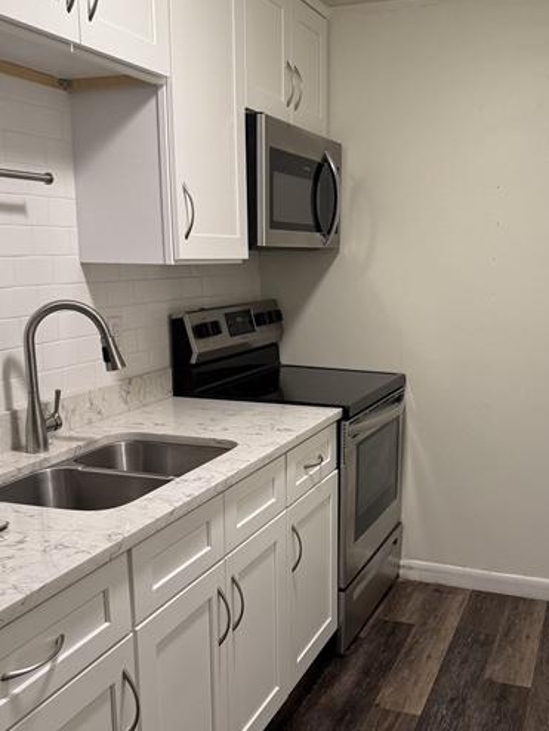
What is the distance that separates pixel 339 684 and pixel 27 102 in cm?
199

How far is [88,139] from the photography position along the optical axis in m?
2.30

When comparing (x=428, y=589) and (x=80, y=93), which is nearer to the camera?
(x=80, y=93)

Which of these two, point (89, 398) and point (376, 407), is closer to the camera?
point (89, 398)

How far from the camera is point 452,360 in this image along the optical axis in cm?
319

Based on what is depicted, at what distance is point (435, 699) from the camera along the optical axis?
97.2 inches

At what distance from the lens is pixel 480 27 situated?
3.00 meters

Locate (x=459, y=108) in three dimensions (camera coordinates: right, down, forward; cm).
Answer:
(71, -98, 306)

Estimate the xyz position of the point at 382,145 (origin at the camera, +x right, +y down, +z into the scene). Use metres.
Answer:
(0.43, -0.87, 3.21)

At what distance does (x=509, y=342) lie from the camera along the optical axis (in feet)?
10.1

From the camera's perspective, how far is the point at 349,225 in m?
3.30

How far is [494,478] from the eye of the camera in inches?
125

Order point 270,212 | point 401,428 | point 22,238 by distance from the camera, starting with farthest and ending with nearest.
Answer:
point 401,428 > point 270,212 > point 22,238

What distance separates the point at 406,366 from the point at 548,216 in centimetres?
81

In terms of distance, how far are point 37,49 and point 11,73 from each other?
0.72 feet

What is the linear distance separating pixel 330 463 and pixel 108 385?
748mm

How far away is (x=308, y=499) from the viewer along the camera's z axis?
2.40 metres

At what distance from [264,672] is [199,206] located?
4.37 ft

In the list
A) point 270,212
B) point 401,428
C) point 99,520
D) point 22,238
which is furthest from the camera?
point 401,428

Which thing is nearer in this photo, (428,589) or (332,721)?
(332,721)

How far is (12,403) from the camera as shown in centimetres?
212

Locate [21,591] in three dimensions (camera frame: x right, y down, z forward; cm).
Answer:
(-39, 35, 124)

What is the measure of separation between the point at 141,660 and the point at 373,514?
5.14ft
